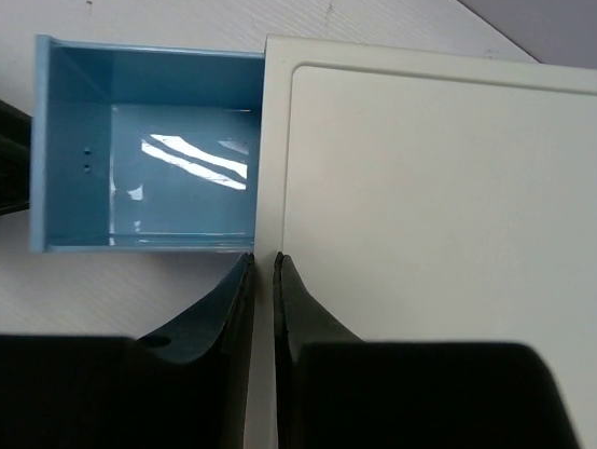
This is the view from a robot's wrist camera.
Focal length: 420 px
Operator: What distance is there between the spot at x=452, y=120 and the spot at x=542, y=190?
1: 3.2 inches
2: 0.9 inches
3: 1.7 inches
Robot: 3
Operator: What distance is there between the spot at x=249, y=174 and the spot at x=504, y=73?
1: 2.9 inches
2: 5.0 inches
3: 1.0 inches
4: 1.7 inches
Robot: 2
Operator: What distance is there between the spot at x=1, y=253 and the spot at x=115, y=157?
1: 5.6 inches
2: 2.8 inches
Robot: 1
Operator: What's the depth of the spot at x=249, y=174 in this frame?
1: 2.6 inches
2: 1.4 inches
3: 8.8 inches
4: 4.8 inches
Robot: 3
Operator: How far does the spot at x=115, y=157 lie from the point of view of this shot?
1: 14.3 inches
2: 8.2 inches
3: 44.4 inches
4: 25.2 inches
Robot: 2
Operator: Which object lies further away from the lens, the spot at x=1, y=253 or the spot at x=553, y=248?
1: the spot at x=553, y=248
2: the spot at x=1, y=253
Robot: 2
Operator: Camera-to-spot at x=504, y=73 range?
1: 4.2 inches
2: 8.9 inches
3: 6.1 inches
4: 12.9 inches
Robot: 3
